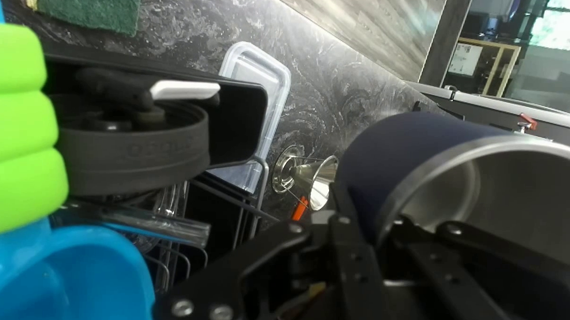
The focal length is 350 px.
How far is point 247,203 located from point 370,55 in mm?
2973

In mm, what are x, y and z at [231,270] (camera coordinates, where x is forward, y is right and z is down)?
(97, -15, 31)

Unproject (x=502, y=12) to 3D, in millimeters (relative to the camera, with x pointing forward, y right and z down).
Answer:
(4420, 2791, -1889)

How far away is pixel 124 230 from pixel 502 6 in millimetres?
5502

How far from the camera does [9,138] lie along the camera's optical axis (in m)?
0.09

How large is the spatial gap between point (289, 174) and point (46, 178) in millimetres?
581

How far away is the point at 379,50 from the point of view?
314.8 centimetres

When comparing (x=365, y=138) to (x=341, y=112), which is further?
(x=341, y=112)

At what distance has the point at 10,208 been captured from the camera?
0.10m

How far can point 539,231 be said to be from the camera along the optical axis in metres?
0.17

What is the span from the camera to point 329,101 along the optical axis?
2.397 ft

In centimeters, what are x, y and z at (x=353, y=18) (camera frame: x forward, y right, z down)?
(258.8, 51.4, -106.1)

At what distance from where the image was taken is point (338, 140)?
0.84 m

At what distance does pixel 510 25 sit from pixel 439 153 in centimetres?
540.8

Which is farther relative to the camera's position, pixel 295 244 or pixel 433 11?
pixel 433 11

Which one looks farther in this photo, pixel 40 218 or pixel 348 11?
pixel 348 11

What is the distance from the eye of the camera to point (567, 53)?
165.04 inches

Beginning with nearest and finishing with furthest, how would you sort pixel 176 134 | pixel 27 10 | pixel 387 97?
pixel 176 134, pixel 27 10, pixel 387 97

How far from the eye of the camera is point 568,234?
15.9 centimetres

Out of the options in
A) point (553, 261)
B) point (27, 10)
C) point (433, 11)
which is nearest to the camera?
point (553, 261)

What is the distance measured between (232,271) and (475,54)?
5342 millimetres

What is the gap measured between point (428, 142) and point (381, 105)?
3.021 ft

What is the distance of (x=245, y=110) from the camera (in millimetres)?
263
